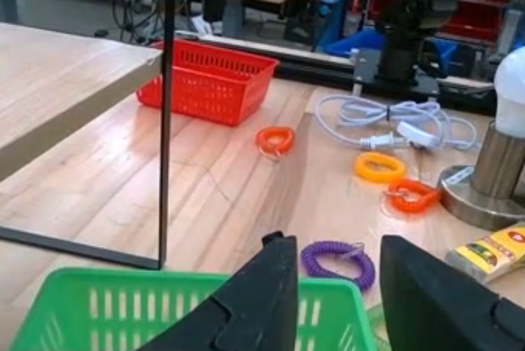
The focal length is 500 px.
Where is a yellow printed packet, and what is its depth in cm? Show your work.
Pixel: (516, 246)
Opposite edges: (494, 232), (510, 271)
Size in pixels = sqrt((510 - 494)**2 + (271 - 232)**2) = 42 px
Real size ~ 3.4 cm
Depth = focal length * real size / size in pixels = 500 * 3.4 / 42 = 40.5 cm
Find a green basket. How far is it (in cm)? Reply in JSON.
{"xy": [101, 310], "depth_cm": 25.1}
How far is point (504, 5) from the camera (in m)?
3.801
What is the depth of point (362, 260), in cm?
37.1
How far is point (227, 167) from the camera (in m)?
0.487
